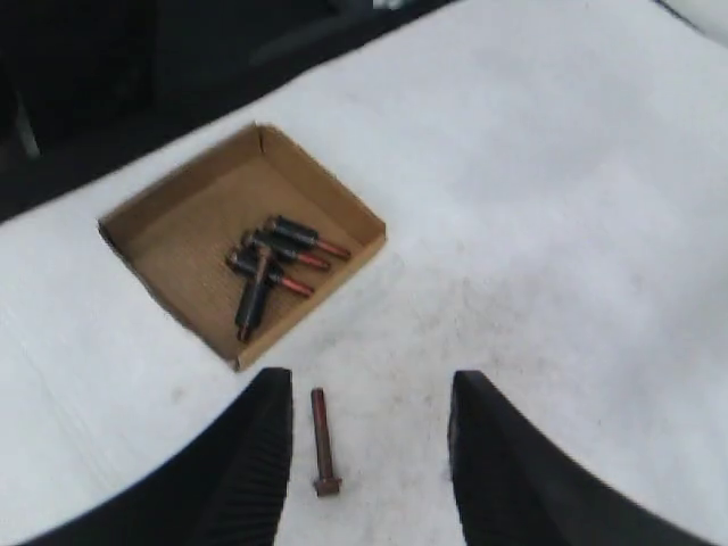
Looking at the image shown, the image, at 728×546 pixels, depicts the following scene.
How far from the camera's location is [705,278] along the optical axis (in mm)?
515

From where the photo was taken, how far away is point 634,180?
0.555 m

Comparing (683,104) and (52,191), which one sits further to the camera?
(683,104)

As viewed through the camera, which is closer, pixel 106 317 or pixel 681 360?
pixel 106 317

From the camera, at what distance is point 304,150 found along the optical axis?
46.7 cm

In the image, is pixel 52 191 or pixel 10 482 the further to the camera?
pixel 52 191

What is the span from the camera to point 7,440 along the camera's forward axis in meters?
0.365

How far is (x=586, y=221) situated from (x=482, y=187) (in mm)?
101

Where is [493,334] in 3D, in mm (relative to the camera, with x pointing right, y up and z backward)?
(104, -70, -455)

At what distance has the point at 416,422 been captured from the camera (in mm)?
413

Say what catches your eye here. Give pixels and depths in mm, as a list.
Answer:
- loose bolt (321, 441): 387 mm
- box (189, 233): 451 mm

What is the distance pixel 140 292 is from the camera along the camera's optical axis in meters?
0.423

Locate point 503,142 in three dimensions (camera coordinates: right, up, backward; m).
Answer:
(0.136, 0.104, -0.552)

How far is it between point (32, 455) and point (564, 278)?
42.1 cm

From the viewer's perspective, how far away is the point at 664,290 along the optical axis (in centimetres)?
50.1

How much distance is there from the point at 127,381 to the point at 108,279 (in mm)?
81

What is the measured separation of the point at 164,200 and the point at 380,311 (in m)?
0.191

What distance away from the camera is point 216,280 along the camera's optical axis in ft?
1.431
